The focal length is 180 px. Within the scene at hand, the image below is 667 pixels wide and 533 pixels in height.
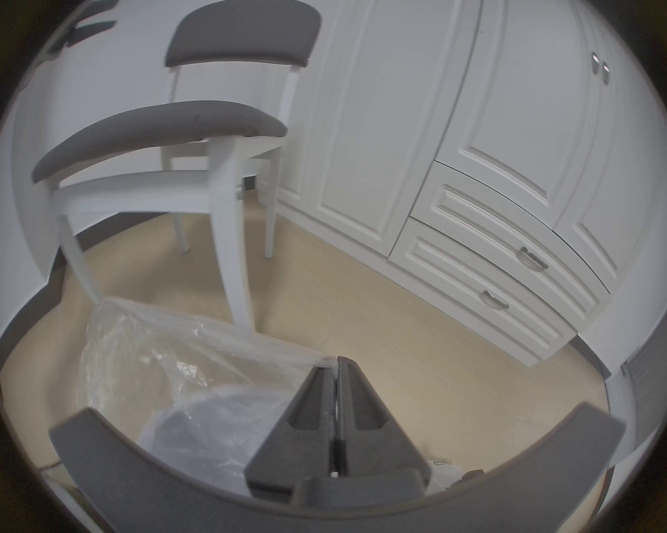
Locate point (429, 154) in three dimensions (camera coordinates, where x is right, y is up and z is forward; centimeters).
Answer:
(27.0, 31.8, 41.8)

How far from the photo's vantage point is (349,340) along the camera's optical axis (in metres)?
0.462

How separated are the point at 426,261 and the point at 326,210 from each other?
1.409ft

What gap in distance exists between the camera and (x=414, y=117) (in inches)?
15.33

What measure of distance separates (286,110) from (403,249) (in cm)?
54.3

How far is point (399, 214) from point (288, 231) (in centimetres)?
48.8

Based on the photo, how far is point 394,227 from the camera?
1.919 ft

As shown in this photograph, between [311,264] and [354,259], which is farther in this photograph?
[354,259]

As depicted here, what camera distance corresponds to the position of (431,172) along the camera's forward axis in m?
0.437

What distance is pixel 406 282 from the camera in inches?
26.04

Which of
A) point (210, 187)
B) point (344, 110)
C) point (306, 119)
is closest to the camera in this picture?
point (210, 187)

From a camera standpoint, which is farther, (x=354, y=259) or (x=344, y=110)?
(x=354, y=259)

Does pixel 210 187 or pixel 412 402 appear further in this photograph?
pixel 412 402

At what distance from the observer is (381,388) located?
37.4 centimetres

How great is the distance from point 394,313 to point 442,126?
58.0 cm

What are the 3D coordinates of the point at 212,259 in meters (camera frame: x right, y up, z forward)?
(-0.428, 0.027, 0.561)

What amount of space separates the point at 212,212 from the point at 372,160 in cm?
53.3

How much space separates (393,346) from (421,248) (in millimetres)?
324

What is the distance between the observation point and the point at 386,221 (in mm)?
592

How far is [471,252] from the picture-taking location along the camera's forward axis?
464 millimetres

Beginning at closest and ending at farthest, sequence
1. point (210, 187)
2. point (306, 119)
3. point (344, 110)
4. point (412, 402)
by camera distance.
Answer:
point (210, 187) → point (412, 402) → point (344, 110) → point (306, 119)

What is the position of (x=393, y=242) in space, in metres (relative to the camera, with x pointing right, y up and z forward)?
(0.211, 0.087, 0.612)

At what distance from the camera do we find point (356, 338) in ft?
1.548
